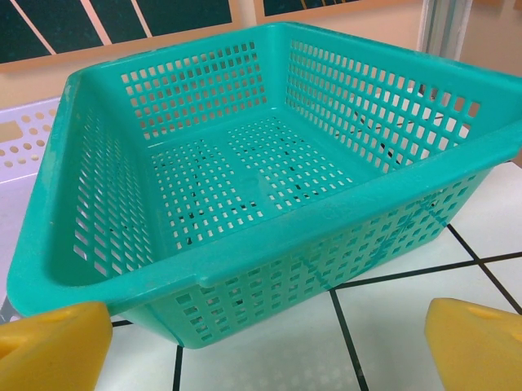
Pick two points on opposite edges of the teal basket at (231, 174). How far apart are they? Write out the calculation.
Real span ≈ 25.5 cm
Edges: (48, 147), (444, 225)
Apparent span = √((444 − 48)² + (225 − 147)²) = 404 px
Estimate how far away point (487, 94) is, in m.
0.187
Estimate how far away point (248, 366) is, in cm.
18.0
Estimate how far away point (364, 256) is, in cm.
18.7
